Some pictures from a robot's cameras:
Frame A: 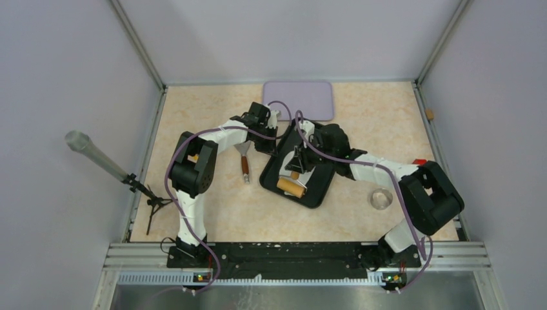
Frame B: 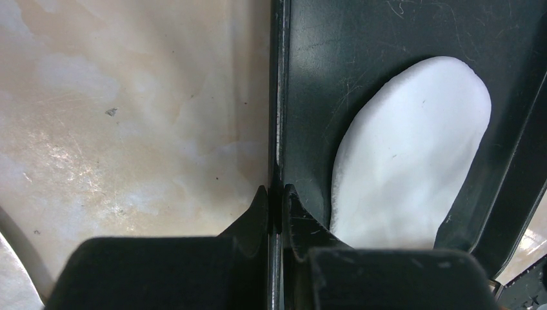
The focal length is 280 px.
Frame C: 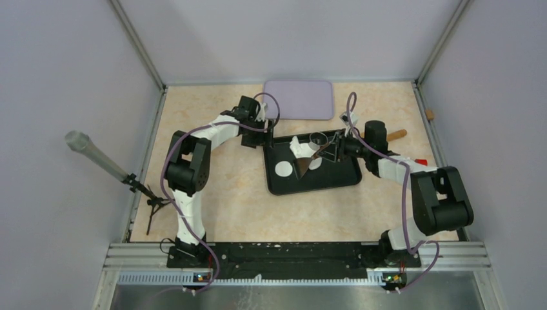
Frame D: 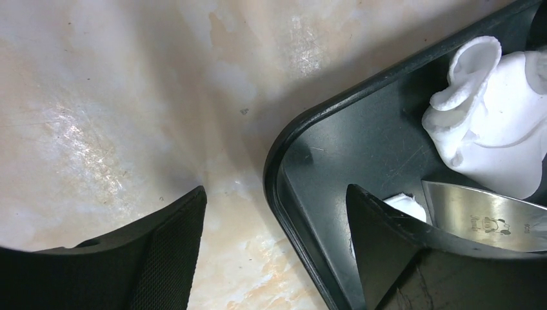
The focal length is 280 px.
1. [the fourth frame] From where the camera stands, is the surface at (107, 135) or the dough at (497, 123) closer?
the surface at (107, 135)
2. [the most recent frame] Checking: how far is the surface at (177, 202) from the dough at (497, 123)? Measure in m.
approx. 0.203 meters
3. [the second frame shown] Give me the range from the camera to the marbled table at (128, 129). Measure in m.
approx. 0.118 meters
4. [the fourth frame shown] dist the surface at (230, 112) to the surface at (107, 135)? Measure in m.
approx. 0.058 meters
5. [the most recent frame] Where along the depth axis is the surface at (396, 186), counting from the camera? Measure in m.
approx. 0.196 meters
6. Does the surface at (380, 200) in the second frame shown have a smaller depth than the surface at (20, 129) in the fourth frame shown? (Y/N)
N
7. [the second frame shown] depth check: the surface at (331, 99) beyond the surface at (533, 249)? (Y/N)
N
